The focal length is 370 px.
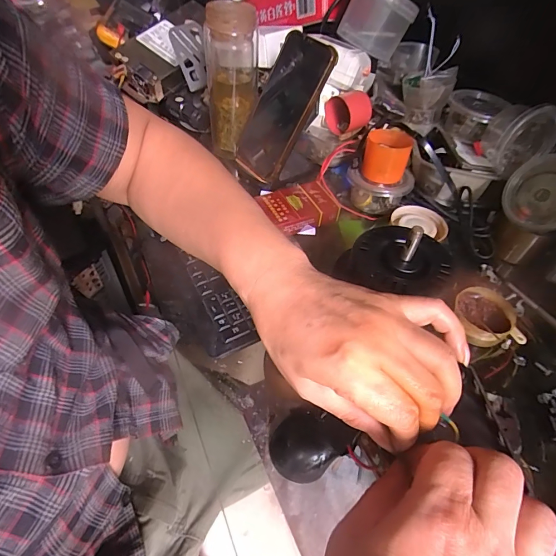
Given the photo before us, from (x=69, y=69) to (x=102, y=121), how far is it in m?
0.040

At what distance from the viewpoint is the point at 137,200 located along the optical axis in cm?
36.7

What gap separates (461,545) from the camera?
0.163 m

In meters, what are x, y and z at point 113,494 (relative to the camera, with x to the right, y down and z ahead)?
(-0.170, 0.225, 0.384)

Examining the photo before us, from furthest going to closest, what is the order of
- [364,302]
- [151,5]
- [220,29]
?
[151,5]
[220,29]
[364,302]

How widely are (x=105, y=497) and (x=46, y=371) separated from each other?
16.3cm

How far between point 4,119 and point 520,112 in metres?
0.487

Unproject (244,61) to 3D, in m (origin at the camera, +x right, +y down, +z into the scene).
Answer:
(-0.044, -0.288, 0.492)

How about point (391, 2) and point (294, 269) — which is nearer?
point (294, 269)

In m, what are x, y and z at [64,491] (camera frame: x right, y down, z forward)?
(-0.164, 0.164, 0.285)

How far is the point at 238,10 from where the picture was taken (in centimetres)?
42.2

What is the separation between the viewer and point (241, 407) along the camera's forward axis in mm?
424

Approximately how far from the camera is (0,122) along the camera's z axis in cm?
23.4

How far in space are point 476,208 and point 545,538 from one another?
374 mm

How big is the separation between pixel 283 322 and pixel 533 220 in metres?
0.320

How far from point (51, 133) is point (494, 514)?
359 millimetres

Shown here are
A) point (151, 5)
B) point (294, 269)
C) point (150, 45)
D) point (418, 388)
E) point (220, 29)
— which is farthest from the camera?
point (151, 5)

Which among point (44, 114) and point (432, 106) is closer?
point (44, 114)

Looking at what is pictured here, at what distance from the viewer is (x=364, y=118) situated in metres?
0.468

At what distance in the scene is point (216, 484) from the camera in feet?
1.661

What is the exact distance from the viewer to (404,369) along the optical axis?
217 mm

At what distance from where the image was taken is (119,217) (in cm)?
107.2

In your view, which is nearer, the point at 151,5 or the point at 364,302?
the point at 364,302
